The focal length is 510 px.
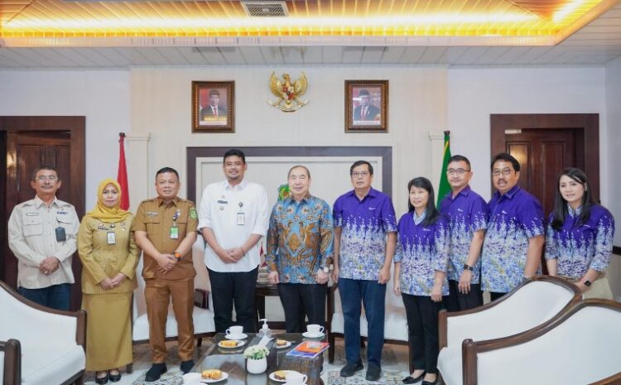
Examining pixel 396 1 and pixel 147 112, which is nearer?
pixel 396 1

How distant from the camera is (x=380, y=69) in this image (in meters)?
4.98

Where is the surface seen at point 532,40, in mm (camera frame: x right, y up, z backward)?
(1859, 1267, -4301)

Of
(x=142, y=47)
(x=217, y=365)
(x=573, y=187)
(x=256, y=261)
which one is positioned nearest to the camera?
(x=217, y=365)

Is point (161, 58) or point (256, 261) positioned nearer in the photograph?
point (256, 261)

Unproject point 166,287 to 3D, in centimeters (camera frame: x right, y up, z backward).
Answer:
(-100, -66, -357)

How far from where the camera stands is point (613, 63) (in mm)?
4805

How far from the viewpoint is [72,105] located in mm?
5070

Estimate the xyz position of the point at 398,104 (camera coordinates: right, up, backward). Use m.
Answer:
(0.85, 0.85, -4.96)

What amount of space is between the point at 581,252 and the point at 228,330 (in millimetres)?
2093

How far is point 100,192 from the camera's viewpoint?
11.5 feet

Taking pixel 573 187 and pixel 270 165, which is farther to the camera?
pixel 270 165

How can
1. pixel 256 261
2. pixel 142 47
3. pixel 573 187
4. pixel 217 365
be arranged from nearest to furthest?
pixel 217 365 → pixel 573 187 → pixel 256 261 → pixel 142 47

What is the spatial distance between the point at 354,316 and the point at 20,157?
3.86 m

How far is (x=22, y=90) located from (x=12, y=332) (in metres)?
3.04

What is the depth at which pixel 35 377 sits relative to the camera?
2398mm

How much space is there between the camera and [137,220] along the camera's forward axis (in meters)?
3.56

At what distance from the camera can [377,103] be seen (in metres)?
4.96

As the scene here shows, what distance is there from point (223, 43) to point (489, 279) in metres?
2.80

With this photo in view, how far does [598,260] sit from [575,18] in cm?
203

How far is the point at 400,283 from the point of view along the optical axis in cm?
338

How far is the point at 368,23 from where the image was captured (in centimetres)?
436

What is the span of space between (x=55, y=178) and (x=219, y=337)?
67.2 inches
